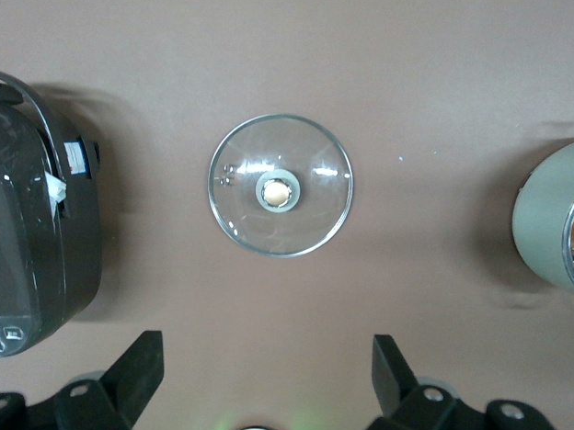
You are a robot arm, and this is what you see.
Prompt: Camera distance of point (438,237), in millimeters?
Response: 606 mm.

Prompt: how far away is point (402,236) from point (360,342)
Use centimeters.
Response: 21.2 cm.

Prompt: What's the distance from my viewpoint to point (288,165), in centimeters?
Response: 59.1 cm.

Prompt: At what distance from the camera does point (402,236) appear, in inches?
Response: 23.9 in.

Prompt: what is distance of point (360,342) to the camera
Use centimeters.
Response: 65.1 cm.

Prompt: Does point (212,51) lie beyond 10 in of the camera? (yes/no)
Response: Yes.

